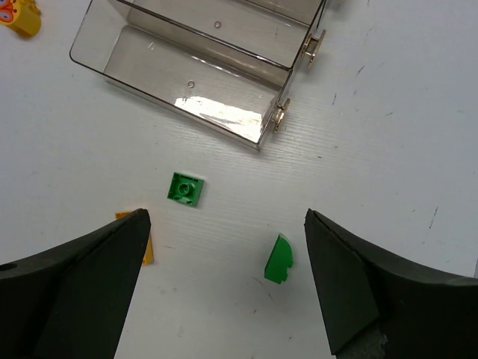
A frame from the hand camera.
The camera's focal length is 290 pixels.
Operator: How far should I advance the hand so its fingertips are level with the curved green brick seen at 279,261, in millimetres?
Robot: 52 millimetres.
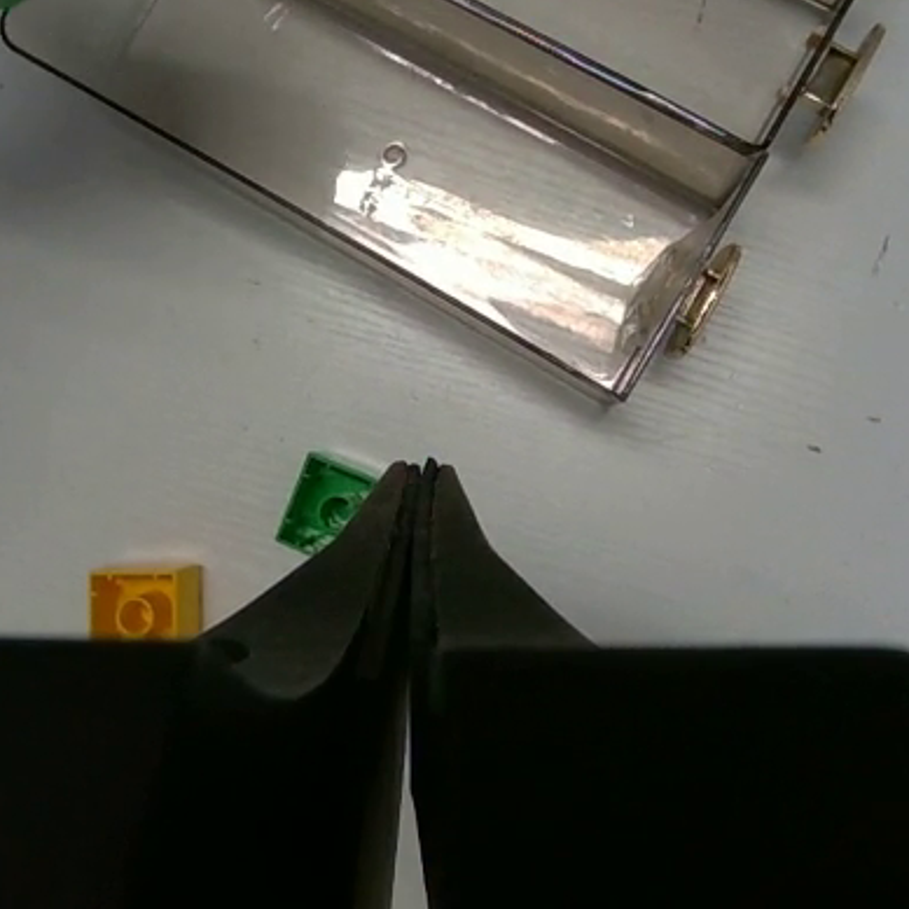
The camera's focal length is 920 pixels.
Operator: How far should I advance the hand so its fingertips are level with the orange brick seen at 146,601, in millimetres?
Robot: 54 millimetres.
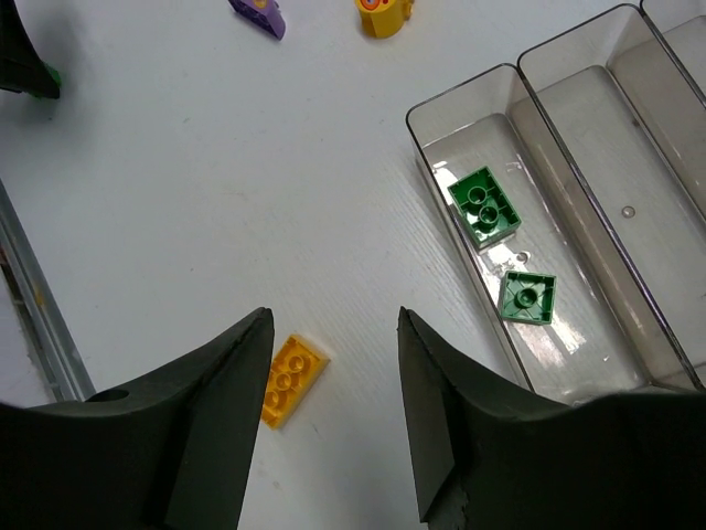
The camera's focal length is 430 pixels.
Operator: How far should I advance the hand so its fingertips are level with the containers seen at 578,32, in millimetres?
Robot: 211 millimetres.
